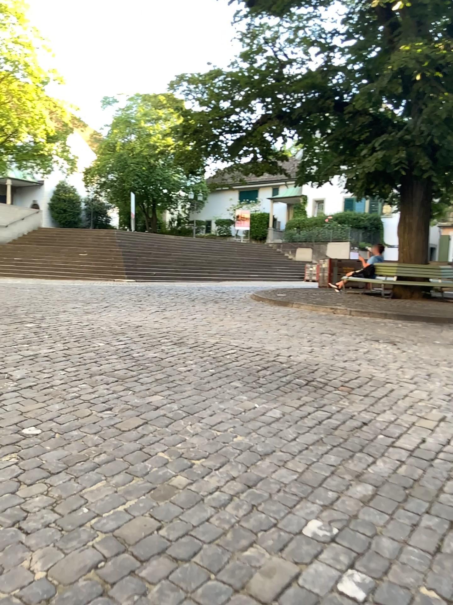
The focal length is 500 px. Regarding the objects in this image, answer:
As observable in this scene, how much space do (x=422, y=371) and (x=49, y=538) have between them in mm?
3851

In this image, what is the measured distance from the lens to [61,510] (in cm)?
226

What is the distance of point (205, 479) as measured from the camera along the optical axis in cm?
260

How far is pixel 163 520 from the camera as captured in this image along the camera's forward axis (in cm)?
223

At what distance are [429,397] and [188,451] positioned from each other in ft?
7.31

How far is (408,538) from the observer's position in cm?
219

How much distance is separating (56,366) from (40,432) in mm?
1512

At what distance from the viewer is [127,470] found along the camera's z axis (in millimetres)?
2656

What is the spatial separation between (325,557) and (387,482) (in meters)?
0.78

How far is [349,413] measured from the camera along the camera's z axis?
3645 millimetres

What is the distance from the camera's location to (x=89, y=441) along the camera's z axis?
298 centimetres

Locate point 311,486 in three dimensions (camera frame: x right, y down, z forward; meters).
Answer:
(0.44, 0.99, 2.58)

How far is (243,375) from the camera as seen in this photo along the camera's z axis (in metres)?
4.48

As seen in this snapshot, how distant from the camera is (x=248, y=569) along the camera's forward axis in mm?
1940

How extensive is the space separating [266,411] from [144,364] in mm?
1548

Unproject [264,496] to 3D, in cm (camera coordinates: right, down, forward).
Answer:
(19, 99, 247)

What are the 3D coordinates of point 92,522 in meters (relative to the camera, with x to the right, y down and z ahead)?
(-0.58, 0.99, 2.18)
